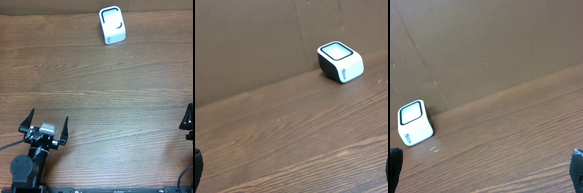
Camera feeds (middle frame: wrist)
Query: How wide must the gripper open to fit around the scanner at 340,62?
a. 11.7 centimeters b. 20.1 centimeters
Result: a
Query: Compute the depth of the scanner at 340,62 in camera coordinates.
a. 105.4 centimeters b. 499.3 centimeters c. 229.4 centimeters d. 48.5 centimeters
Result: d
